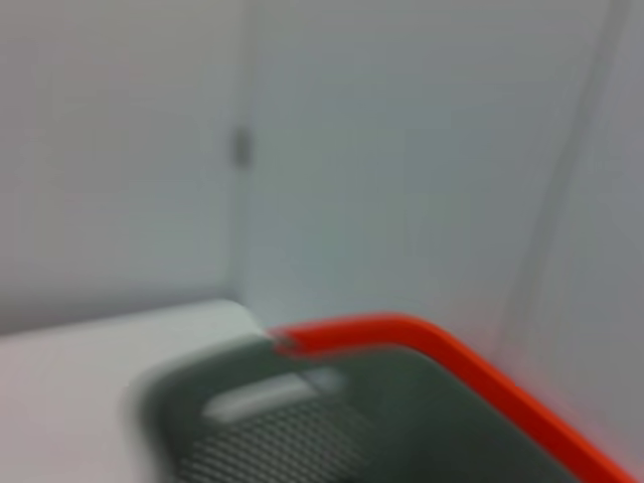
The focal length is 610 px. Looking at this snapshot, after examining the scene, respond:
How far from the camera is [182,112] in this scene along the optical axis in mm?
666

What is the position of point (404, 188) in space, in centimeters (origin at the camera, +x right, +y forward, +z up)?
(6.2, 50.2, 4.7)

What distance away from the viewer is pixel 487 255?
0.446 m

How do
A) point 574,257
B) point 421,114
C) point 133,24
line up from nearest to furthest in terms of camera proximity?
1. point 574,257
2. point 421,114
3. point 133,24

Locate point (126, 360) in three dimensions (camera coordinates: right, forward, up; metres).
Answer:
(-0.212, 0.644, -0.121)

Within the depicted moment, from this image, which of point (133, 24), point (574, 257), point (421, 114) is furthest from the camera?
point (133, 24)

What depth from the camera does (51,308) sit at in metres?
0.716

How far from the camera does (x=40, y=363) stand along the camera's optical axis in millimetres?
617

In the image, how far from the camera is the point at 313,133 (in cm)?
58.5

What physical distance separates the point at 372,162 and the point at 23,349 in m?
0.406

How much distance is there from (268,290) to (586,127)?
42.8 cm

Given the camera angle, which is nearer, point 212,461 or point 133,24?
point 212,461

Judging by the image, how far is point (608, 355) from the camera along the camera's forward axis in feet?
1.252

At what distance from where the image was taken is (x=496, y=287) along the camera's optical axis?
0.445 meters

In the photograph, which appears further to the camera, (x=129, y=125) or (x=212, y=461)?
(x=129, y=125)

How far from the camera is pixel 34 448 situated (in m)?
0.531

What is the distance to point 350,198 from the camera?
1.834ft

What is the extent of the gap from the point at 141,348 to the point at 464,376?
1.220 feet

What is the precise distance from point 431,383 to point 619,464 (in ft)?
0.451

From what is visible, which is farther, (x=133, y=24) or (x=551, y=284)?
(x=133, y=24)

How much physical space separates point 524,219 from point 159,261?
1.591 ft

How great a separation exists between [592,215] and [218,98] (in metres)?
0.435

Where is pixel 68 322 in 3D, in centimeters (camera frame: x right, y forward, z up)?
(-29.2, 69.3, -8.7)
